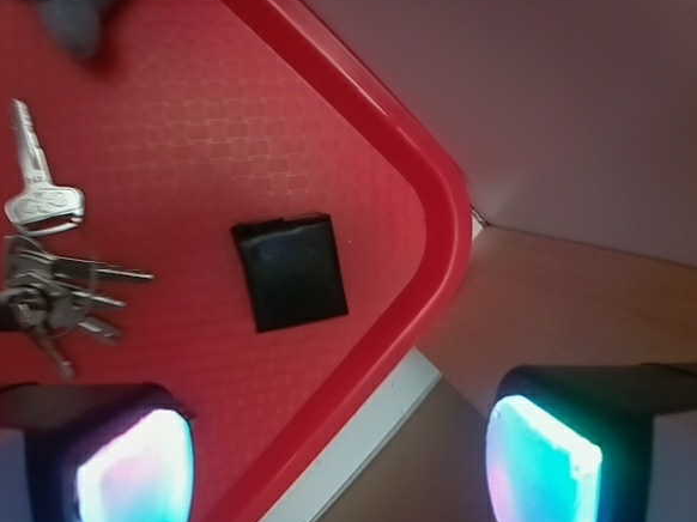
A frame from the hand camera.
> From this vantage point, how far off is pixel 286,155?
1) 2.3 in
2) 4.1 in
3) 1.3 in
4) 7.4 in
4
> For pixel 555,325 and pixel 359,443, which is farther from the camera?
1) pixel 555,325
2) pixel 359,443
2
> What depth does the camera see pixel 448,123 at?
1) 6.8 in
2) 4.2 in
1
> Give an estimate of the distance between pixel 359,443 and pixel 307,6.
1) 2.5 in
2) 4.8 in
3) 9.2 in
3
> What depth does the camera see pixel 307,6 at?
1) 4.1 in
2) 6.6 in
2
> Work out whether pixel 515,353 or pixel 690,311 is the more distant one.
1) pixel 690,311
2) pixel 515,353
2
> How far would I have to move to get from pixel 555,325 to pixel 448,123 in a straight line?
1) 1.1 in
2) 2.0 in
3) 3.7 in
3
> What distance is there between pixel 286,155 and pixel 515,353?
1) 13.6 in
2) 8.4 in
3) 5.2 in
3
